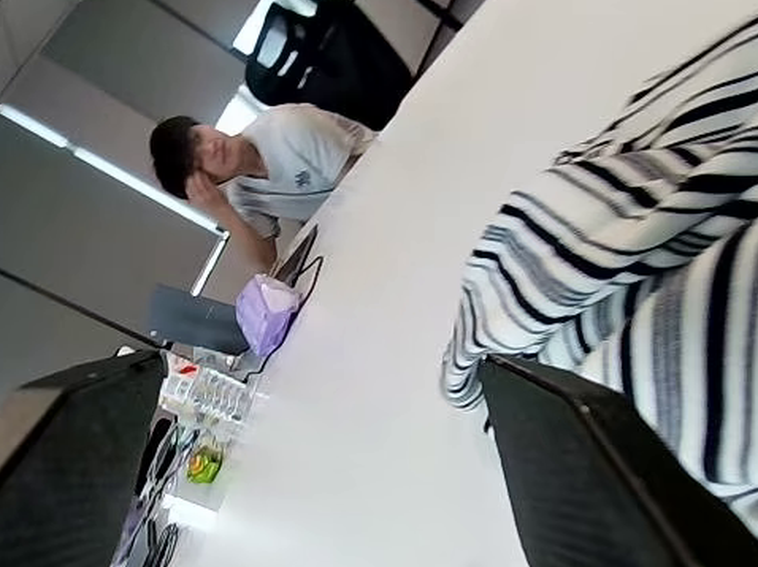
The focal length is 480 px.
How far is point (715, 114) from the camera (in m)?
0.183
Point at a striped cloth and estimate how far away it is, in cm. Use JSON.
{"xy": [595, 258], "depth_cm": 16.4}
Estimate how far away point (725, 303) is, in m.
0.110
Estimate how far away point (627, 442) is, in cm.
6.1
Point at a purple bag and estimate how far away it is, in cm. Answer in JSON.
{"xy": [267, 303], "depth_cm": 78.6}
